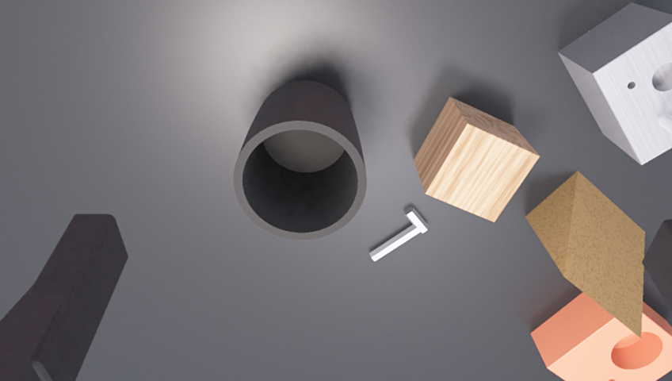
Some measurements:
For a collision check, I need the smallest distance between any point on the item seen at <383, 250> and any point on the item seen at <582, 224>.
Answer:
7.3 cm
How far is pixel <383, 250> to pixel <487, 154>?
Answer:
12.1 cm
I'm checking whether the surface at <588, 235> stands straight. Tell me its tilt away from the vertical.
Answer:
34 deg
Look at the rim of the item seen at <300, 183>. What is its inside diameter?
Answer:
6.3 cm
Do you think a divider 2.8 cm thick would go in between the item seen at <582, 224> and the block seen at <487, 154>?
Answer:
Yes
